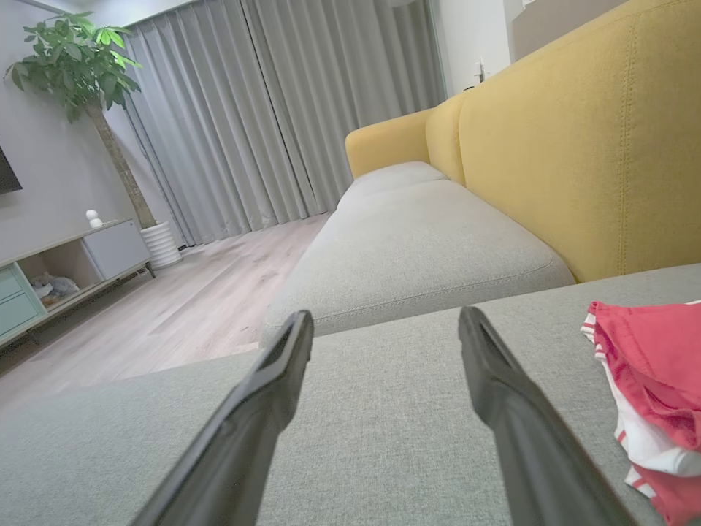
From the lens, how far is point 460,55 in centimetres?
249.1

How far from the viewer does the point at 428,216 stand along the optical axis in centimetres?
90.6

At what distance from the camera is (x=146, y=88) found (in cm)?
362.1

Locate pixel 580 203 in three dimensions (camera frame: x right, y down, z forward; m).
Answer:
(0.359, -0.094, 0.540)

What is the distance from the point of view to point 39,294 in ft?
7.307

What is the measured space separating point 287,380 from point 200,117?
411.0 centimetres

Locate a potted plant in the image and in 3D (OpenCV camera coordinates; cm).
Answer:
(89, 65), at (-187.8, -142.1, 278.7)

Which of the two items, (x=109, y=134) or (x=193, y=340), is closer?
(x=193, y=340)

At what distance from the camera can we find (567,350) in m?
0.277

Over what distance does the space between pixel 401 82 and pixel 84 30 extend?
2.501 meters

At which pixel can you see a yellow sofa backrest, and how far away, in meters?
[629,138], 0.440 meters

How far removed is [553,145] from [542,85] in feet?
0.392

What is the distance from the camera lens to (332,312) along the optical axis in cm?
60.4

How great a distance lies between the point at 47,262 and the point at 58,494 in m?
2.850

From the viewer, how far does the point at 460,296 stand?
55.9 centimetres

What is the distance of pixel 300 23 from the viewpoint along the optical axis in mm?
3353

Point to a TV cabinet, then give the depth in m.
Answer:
(1, 292), 1.883 m

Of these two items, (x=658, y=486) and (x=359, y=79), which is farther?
(x=359, y=79)

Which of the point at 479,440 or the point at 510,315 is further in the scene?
the point at 510,315

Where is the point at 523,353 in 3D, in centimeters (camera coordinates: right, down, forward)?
(14.8, 7.7, 29.1)
